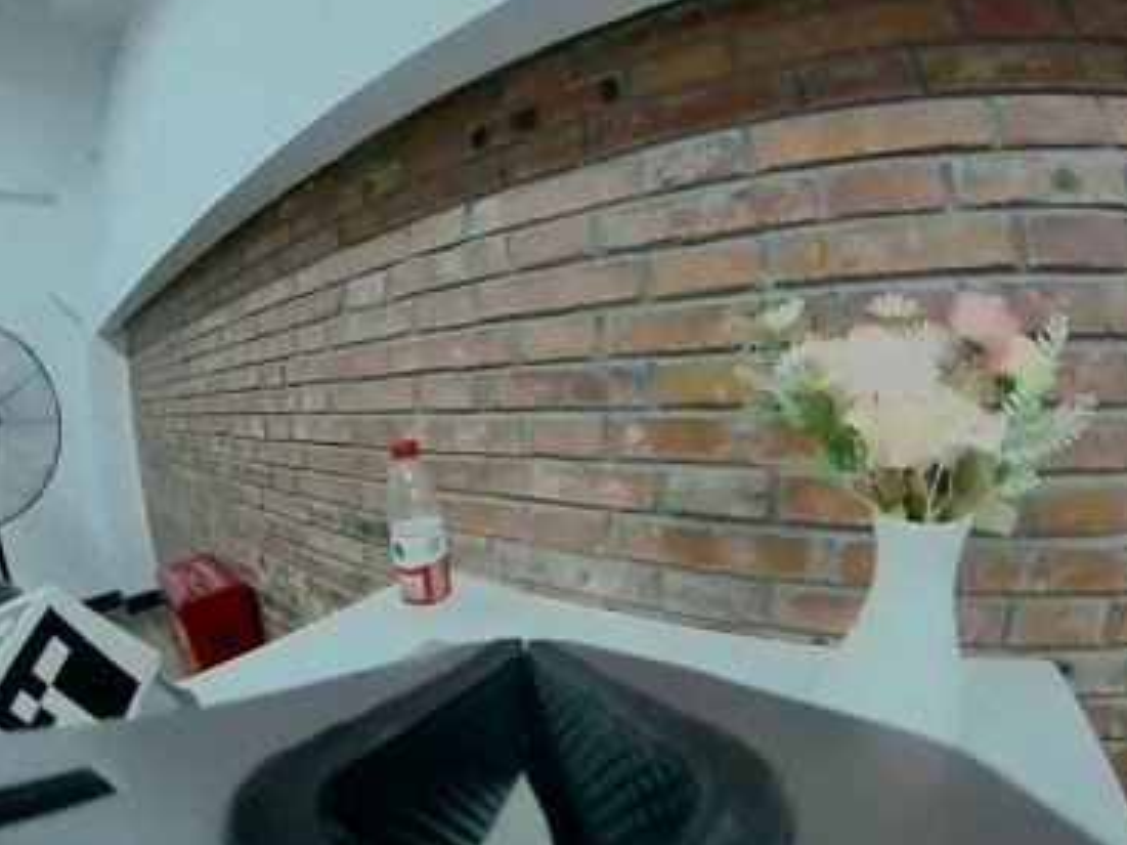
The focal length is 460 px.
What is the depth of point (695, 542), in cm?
46.8
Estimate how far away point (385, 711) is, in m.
0.07
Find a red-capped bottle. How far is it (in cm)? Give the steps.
Location: (416, 514)
Edges: (407, 440), (426, 605)
Apparent size = sqrt((426 - 407)^2 + (605 - 440)^2) = 166 px
True size: about 19.0 cm
Distance = focal length * true size / apparent size = 460 * 19.0 / 166 = 52.7 cm
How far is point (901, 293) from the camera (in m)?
0.35
